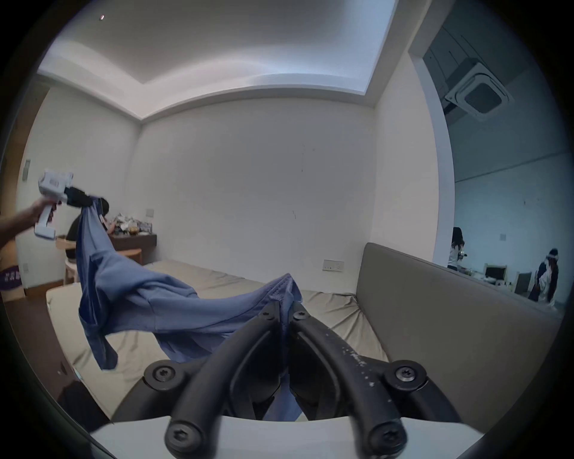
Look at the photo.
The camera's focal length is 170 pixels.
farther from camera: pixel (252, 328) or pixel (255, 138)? Pixel (255, 138) is deeper.
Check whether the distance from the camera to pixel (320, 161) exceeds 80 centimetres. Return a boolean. True
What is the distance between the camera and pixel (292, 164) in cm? Around 142 centimetres.
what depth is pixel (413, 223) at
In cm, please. Roughly 73 centimetres from the viewpoint.
